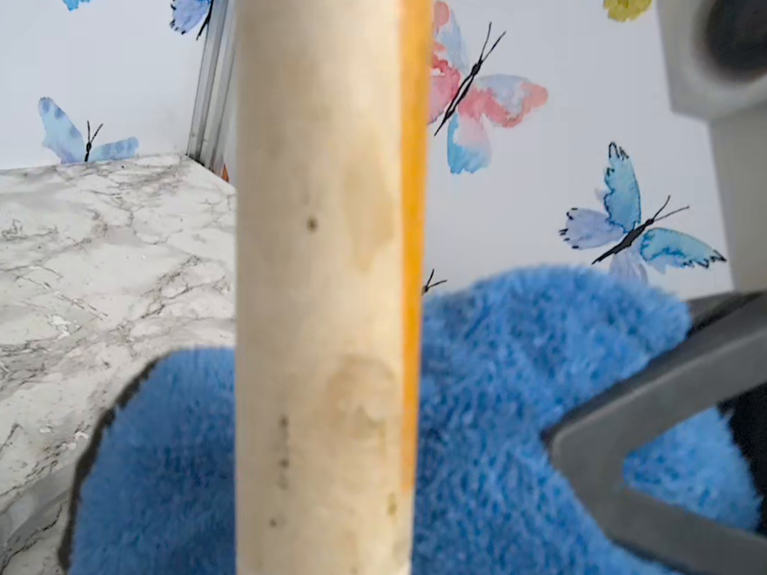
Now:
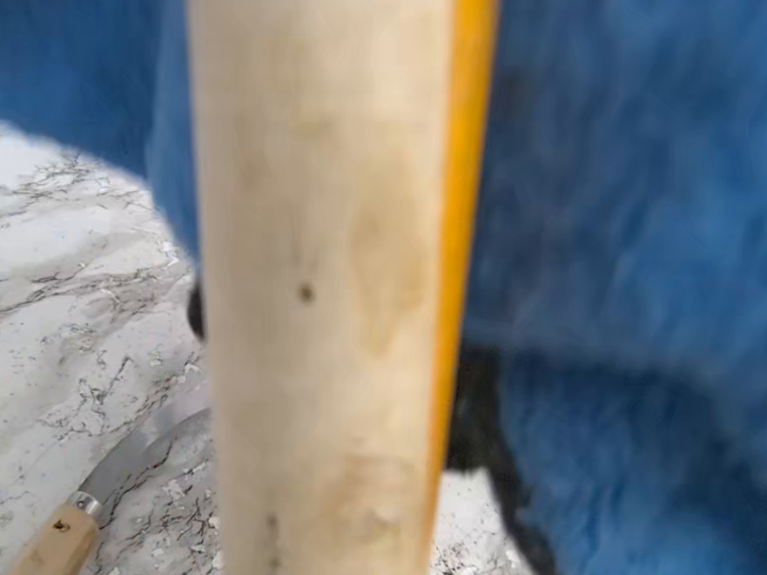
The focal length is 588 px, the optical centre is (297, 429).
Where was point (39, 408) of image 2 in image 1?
out of view
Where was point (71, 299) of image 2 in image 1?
out of view
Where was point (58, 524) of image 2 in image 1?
out of view
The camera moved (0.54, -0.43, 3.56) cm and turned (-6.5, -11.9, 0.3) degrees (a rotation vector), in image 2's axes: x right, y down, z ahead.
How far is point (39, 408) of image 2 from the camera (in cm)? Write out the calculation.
Same point in image 1: out of view, so can't triangulate
Depth ≈ 29.2 cm
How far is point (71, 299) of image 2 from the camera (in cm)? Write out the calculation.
Same point in image 1: out of view, so can't triangulate
Depth ≈ 34.6 cm
